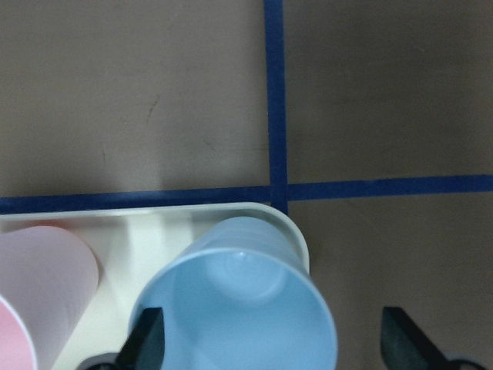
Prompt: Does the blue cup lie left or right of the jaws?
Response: left

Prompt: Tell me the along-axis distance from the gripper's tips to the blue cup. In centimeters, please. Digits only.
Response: 4.7

